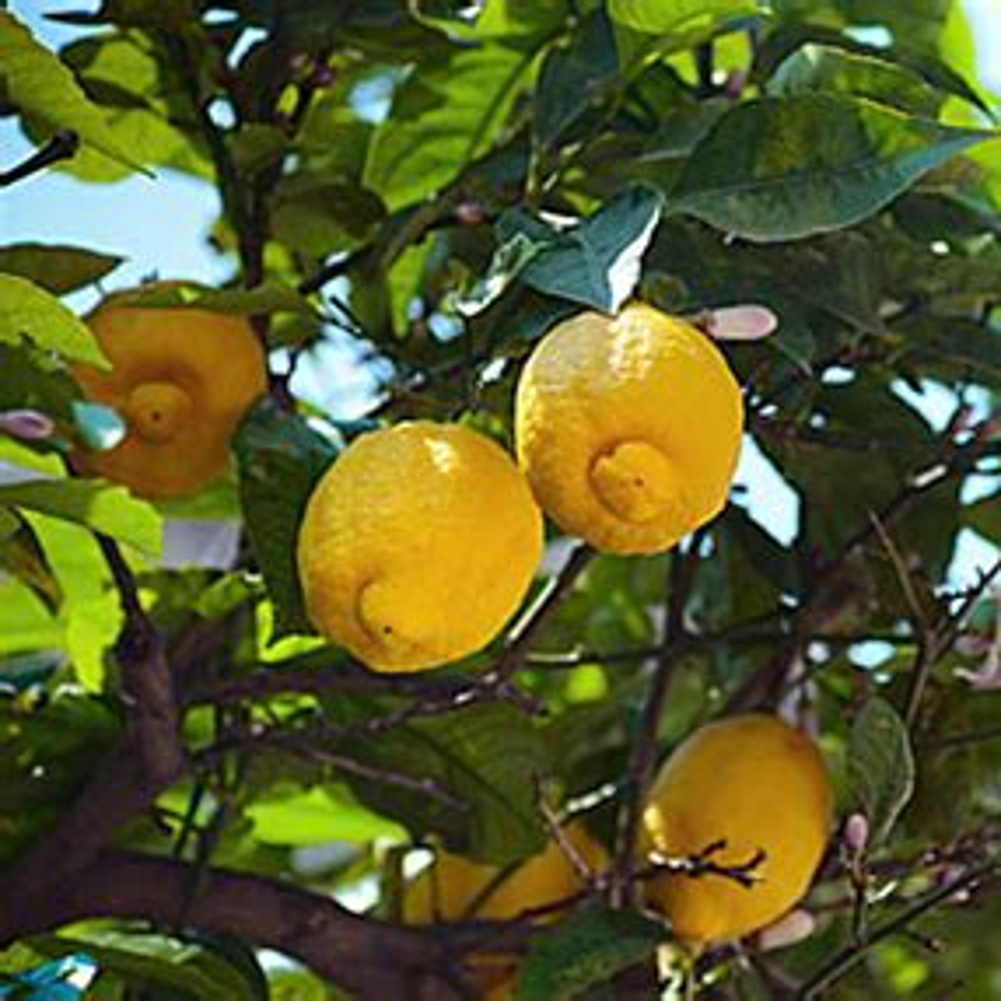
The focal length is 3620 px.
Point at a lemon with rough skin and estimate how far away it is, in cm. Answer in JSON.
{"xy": [418, 547], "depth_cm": 104.9}
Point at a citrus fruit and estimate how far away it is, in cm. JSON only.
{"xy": [628, 428], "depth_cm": 104.1}
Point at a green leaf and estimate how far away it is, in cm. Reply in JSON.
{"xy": [810, 166], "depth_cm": 112.0}
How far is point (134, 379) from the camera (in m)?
1.221
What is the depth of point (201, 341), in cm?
121.8
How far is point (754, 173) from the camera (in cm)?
112.2
